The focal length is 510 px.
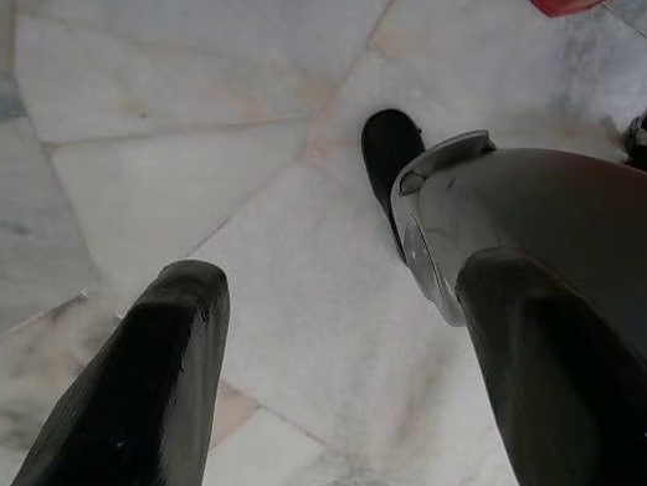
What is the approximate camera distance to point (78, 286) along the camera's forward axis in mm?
660

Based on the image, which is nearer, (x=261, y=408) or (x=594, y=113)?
(x=594, y=113)

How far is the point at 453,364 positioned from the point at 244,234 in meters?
0.320

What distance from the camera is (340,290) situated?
0.646m

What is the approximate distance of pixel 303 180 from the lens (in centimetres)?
61.5

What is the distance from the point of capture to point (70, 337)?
680 millimetres

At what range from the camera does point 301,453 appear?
70.9cm

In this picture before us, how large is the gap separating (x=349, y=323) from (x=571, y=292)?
58.6 cm

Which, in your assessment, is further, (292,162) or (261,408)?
(261,408)

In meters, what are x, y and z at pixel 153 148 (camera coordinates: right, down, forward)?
(-0.208, -0.115, 0.610)

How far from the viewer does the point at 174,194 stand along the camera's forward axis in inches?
24.57

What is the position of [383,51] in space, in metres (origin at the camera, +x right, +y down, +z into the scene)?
(0.068, -0.218, 0.577)

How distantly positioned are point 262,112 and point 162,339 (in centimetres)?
55.8

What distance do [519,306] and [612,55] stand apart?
0.618m

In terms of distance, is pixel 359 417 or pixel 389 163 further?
pixel 359 417

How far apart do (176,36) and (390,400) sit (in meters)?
0.530

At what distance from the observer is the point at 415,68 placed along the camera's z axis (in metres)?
0.581

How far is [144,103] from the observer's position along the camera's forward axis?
597 millimetres

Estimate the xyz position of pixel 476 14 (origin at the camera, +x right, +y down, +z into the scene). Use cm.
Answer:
(17.0, -25.5, 56.6)

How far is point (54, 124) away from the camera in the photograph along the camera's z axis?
1.993 feet

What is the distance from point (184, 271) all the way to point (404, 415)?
650 mm
